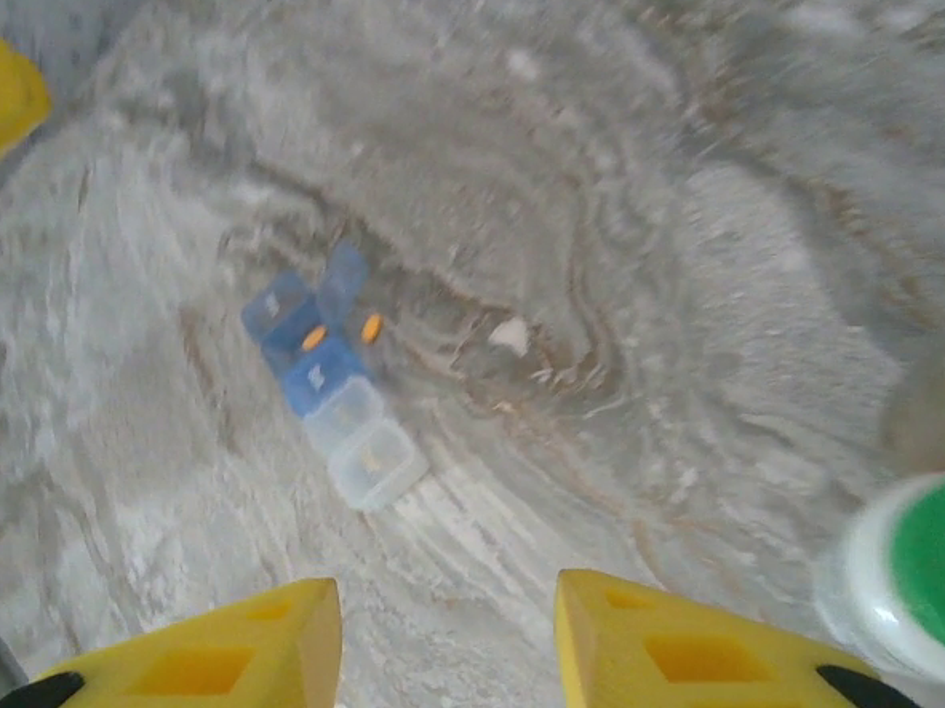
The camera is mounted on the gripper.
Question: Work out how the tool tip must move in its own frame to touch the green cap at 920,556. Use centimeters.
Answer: The TCP reaches the green cap at 920,556 after a tool-frame translation of 10 cm right, 2 cm down and 3 cm forward.

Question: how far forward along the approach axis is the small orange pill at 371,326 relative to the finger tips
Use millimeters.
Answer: 247 mm forward.

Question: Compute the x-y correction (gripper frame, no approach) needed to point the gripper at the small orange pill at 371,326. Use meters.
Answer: Move the gripper 0.04 m left and 0.05 m down.

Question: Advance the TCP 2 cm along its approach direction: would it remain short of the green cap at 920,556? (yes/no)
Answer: Yes

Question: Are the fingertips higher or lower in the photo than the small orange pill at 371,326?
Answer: The fingertips are lower in the photo.

